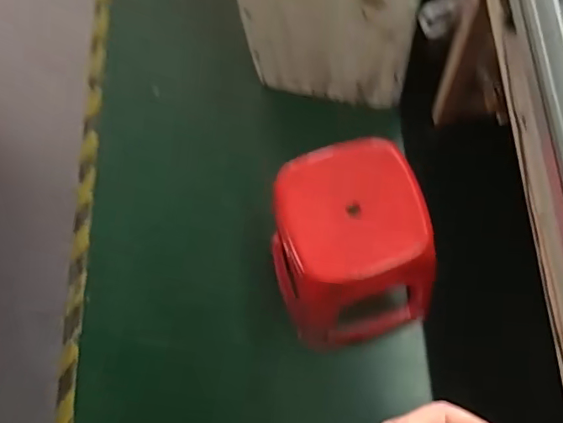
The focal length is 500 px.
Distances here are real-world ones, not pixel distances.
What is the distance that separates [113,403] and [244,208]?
621 mm

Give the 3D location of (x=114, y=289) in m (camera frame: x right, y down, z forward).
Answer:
(-0.452, 0.222, 1.437)

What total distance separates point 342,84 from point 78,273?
91.8 cm

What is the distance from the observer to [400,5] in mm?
1193

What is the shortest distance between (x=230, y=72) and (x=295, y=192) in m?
0.894

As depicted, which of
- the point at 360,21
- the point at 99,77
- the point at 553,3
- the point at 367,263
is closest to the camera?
the point at 553,3

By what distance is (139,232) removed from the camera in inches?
58.24

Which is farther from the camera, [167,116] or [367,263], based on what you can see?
[167,116]

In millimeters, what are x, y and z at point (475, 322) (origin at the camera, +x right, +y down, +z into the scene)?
(573, 329, 1406)

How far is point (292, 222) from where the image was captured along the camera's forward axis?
98.0 cm

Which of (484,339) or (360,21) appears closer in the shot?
(360,21)

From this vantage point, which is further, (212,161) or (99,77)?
(99,77)

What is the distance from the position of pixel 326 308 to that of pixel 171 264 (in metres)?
0.511

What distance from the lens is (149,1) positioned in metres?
1.716

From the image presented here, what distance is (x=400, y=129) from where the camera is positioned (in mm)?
1523

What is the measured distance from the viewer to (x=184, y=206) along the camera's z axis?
1.469 metres

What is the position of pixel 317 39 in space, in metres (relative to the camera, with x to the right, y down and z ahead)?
(0.101, -0.444, 1.361)

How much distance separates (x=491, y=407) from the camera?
129.7cm

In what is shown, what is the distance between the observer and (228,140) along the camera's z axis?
1.474 m

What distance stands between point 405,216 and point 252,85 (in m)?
0.994

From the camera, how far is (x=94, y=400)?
1.343 meters

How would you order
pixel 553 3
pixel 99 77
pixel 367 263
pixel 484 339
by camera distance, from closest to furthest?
pixel 553 3 < pixel 367 263 < pixel 484 339 < pixel 99 77

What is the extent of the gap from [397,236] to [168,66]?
1058 millimetres
